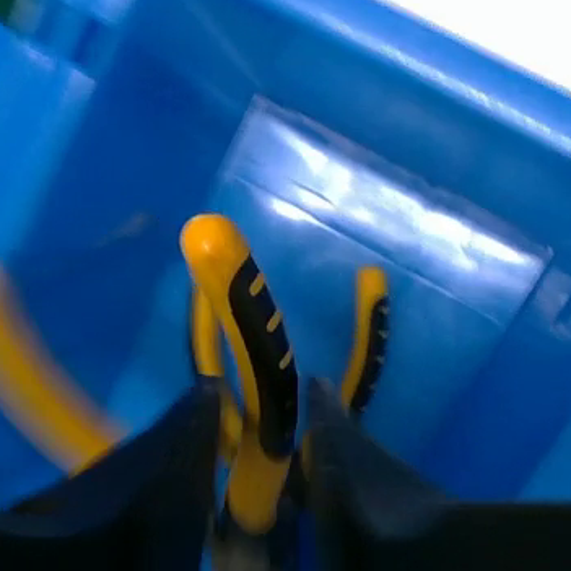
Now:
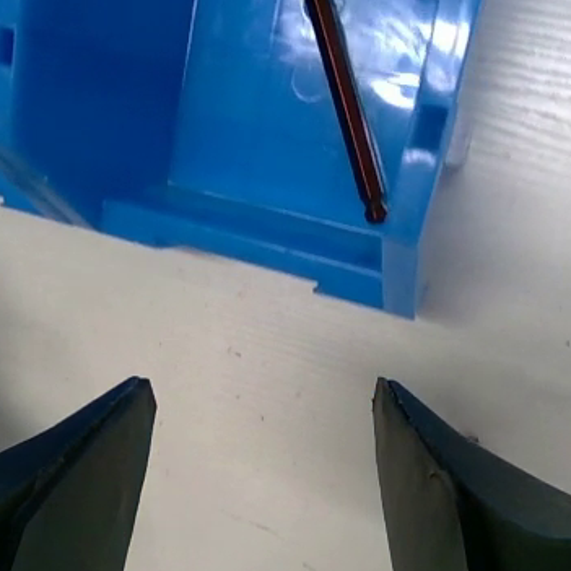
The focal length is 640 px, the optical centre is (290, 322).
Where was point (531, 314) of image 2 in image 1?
out of view
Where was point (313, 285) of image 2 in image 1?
out of view
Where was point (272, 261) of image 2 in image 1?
out of view
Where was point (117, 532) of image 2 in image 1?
on the gripper
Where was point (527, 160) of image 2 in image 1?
out of view
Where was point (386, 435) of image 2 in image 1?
on the gripper
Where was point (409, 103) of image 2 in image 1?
out of view
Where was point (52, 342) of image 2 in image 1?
out of view
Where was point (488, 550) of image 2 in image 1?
on the gripper
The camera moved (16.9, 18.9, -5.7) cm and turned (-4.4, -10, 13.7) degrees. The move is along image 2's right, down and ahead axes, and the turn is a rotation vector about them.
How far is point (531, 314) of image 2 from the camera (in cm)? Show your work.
In image 1: out of view, so can't triangulate
Estimated depth: about 27.8 cm
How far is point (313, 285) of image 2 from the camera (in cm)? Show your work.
In image 1: out of view, so can't triangulate
Estimated depth: about 30.6 cm
